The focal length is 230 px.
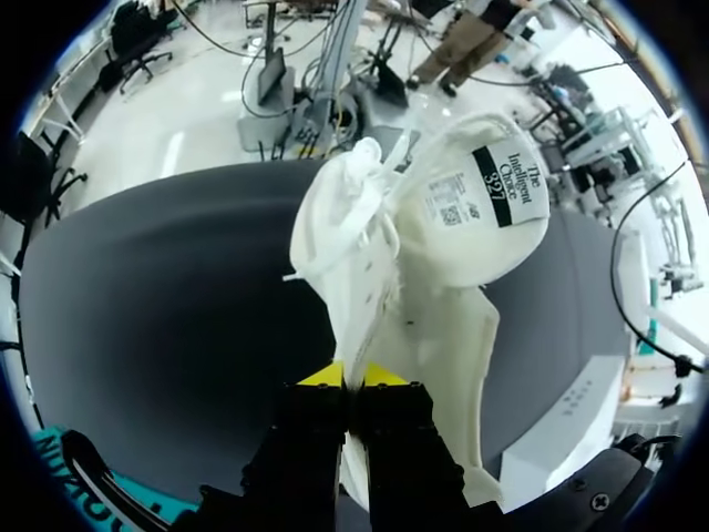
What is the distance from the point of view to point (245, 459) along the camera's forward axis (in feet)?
0.507

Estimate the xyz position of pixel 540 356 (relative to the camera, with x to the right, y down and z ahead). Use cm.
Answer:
(28.1, 12.8, 26.0)

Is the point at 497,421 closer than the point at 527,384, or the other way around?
the point at 497,421

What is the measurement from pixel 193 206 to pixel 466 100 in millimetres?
2421

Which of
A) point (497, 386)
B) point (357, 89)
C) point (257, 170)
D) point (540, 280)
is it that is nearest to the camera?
point (257, 170)

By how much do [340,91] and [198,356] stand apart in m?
1.053

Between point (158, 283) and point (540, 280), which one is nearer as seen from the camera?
point (158, 283)

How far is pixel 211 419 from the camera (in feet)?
0.511

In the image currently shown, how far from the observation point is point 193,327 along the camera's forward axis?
0.169 metres

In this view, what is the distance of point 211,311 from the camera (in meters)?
0.176

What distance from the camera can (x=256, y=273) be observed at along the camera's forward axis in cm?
19.3

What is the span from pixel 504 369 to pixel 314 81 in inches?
44.60

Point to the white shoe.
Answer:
(443, 222)

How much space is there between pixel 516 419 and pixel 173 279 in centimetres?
46.2

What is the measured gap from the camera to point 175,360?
158 mm

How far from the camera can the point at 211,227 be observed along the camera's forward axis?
0.622 feet

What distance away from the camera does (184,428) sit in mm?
145

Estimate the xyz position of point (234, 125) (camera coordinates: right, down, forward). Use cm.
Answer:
(-69.5, -83.7, 100.5)
